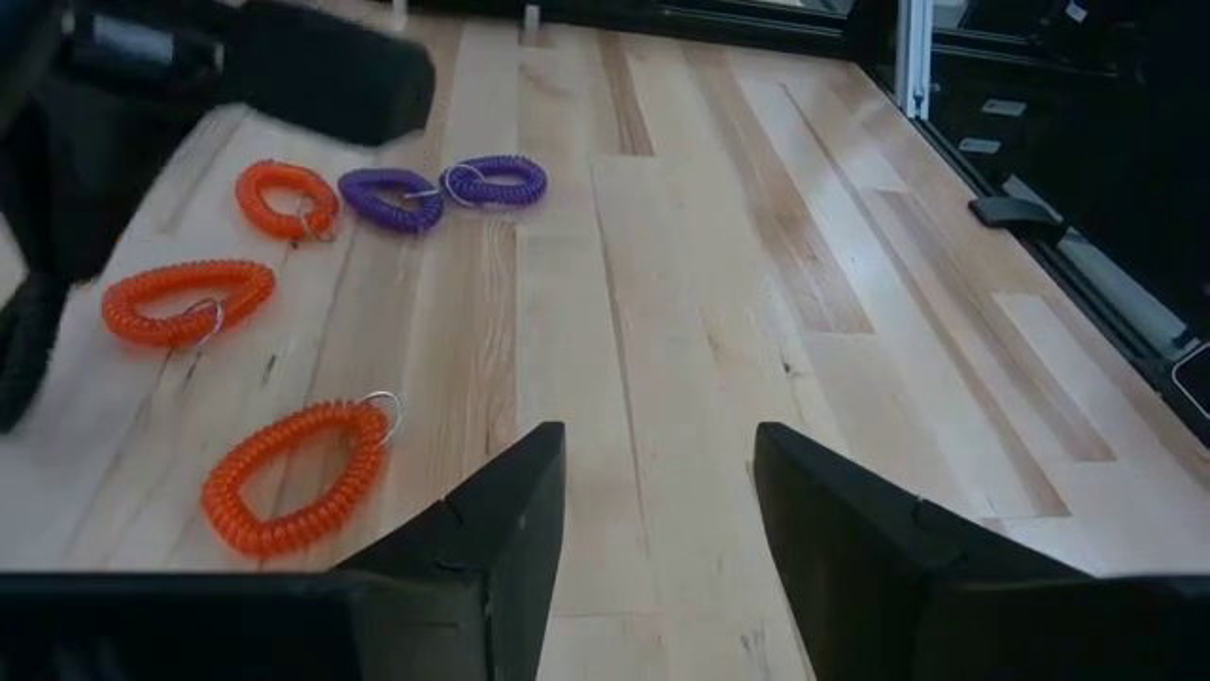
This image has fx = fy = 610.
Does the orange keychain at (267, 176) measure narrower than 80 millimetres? Yes.
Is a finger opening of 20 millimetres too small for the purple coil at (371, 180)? Yes.
